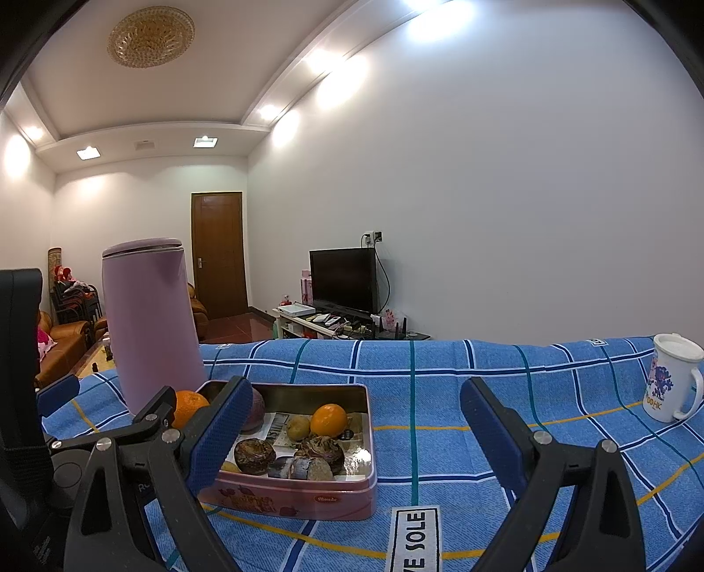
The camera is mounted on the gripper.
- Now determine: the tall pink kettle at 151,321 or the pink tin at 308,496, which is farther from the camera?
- The tall pink kettle.
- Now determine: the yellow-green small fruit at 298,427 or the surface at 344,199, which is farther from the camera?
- The surface at 344,199.
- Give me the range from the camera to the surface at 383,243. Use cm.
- Around 183.4 cm.
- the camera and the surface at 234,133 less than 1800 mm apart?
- No.
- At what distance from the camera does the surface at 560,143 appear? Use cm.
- Around 81.4 cm.
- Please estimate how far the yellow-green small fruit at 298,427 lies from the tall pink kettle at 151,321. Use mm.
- Around 208 mm.
